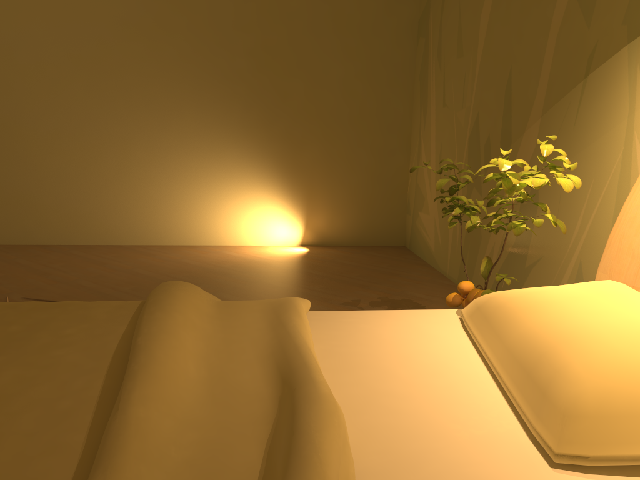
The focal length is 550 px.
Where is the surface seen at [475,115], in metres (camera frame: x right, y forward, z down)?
(0.91, 3.26, -0.73)

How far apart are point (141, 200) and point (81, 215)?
472mm

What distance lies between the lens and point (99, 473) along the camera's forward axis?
2.46ft

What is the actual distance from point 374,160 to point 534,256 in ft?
6.99

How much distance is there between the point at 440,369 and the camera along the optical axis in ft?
4.36

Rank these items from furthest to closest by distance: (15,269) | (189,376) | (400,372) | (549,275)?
1. (15,269)
2. (549,275)
3. (400,372)
4. (189,376)

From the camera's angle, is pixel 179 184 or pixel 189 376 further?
pixel 179 184

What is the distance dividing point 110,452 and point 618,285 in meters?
1.26

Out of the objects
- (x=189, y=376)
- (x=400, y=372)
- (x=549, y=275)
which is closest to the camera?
(x=189, y=376)

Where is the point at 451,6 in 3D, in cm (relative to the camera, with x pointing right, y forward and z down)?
(87, 365, -154)

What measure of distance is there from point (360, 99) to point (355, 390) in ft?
11.5

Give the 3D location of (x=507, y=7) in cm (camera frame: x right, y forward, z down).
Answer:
(97, 287, -121)

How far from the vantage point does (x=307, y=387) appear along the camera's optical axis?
94cm

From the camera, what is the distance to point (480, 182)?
3.18m

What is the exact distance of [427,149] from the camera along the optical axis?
411 cm

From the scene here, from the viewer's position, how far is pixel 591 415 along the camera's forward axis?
3.17 ft

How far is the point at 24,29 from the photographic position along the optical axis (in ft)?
13.1

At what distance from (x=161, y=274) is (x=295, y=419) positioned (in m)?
2.87

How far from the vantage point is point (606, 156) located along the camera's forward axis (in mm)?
2077

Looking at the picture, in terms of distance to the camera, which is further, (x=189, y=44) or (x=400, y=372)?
(x=189, y=44)

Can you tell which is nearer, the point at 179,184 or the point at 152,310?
the point at 152,310

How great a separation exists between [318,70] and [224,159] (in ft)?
3.32

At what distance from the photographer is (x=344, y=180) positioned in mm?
4517
